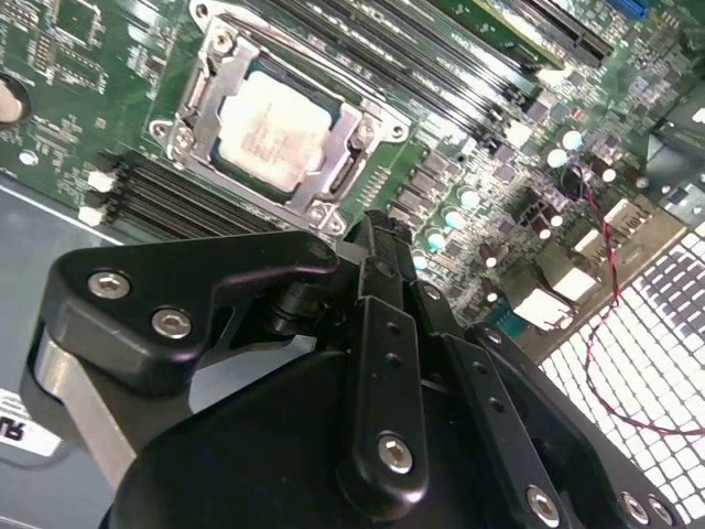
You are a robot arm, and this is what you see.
<question>Let me check the distance from the point at (144, 306) to the silver cpu cover near (204, 105).</question>
<answer>144 mm</answer>
<question>Say how far the point at (382, 449) is from the point at (44, 358).</question>
<answer>56 mm</answer>
<question>What distance is the point at (144, 306) from the camera at?</question>
<answer>69 mm</answer>
<question>depth from camera for the silver cpu cover near (204, 105)</question>
<answer>188 mm</answer>
<question>Pick the nearer of the point at (692, 84) and the point at (382, 449).</question>
<answer>the point at (382, 449)</answer>
